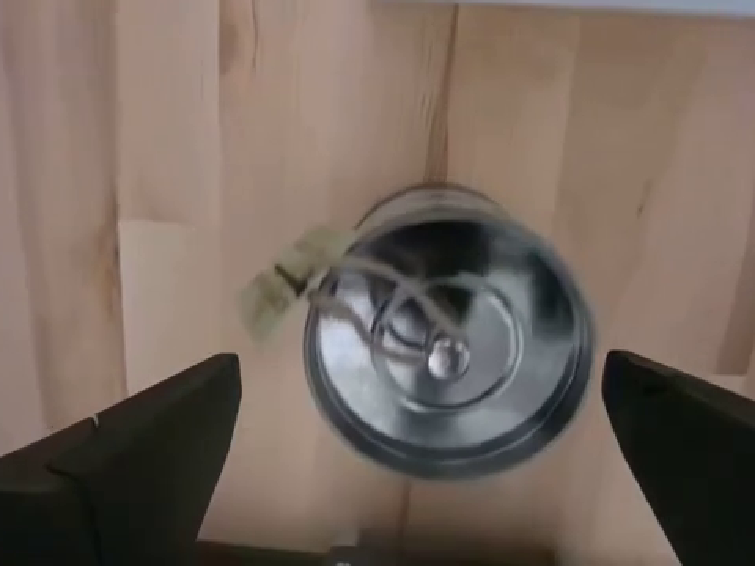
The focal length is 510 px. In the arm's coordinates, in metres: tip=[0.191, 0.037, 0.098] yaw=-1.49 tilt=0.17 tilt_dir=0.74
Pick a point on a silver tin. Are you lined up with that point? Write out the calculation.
Silver tin: pixel (447, 370)
Going straight down, the gripper lands at: (428, 342)
Offset right in the picture ≈ 0.005 m
Offset up in the picture ≈ -0.007 m
Picture right, in the arm's axes = (cos(yaw), sin(yaw)) = (cos(-1.49), sin(-1.49)) = (0.081, -0.997)
Picture up, in the arm's axes = (-sin(yaw), cos(yaw)) = (0.997, 0.081)
Move = offset right · picture right + offset up · picture up = 0.005 · (0.081, -0.997) + (-0.007) · (0.997, 0.081) = (-0.007, -0.006) m
New position = tip + move = (0.191, 0.037) + (-0.007, -0.006) = (0.184, 0.031) m
Length of the move = √((-0.007)² + (-0.006)²) = 0.009 m
Lined up (within 0.02 m)? 0.009 < 0.02, so yes
